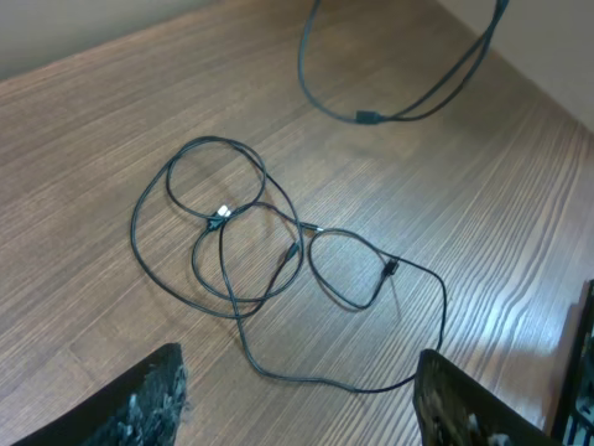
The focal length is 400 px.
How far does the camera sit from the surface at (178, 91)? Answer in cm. Approximately 52.3 centimetres
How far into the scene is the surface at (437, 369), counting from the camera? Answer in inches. Approximately 3.2 inches
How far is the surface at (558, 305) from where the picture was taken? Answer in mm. Approximately 568 millimetres
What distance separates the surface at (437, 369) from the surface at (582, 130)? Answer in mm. Approximately 972 millimetres
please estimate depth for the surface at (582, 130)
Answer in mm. Approximately 831 millimetres
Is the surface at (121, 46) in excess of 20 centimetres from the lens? Yes
